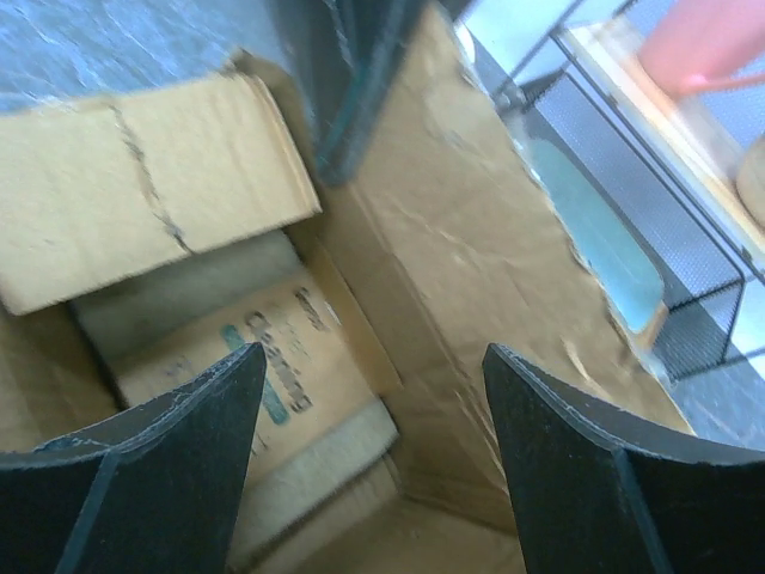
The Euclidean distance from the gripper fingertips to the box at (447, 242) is 44 mm.
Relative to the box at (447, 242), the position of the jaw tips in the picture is lower.
